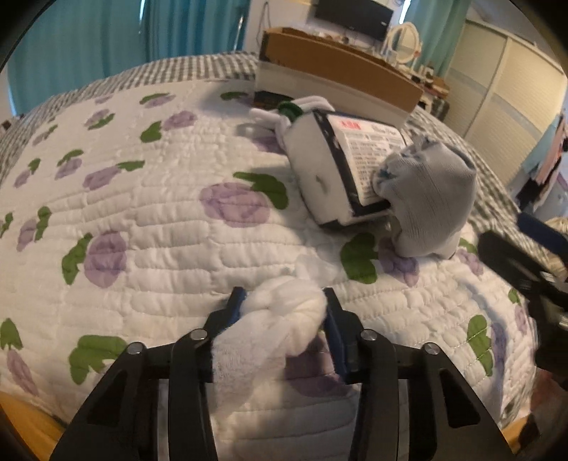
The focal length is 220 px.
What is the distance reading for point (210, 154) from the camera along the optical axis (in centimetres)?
18.6

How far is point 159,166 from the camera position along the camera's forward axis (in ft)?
0.553

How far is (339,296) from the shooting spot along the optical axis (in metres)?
0.125

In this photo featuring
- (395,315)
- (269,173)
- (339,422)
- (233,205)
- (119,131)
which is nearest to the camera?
(339,422)

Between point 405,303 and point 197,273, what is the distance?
135mm

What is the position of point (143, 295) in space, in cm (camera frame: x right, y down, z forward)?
(-8.4, 3.5, 11.1)

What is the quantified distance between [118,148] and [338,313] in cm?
26.7

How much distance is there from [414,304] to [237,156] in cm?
19.0

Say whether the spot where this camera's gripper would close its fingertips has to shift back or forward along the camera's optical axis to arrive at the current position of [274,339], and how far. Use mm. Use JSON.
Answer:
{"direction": "back", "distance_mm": 53}

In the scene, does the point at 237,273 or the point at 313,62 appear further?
the point at 313,62

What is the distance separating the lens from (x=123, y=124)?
20.7cm

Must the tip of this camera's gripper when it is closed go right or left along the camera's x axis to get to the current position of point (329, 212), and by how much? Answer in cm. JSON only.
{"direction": "right", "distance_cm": 3.3}

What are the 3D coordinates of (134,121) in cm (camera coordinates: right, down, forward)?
(-19.5, -15.6, 21.2)

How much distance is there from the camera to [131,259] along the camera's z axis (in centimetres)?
11.9

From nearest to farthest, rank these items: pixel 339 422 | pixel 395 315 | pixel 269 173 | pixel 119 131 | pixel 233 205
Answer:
pixel 339 422 → pixel 395 315 → pixel 233 205 → pixel 269 173 → pixel 119 131

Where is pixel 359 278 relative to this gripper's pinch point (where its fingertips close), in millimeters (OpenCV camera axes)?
(51, -8, 3)

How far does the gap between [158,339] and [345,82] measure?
30.5 cm

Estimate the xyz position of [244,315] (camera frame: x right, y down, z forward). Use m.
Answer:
(-0.017, 0.035, 0.094)

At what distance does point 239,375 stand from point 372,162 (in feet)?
0.484

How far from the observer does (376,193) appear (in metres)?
0.132

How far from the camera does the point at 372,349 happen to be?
68 mm

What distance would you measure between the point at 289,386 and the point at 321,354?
24mm

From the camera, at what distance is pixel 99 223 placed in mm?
126

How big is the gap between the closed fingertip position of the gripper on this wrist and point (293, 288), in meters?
0.035

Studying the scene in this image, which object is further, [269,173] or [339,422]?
[269,173]

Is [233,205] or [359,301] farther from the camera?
[233,205]

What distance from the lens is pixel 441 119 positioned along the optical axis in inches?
64.60
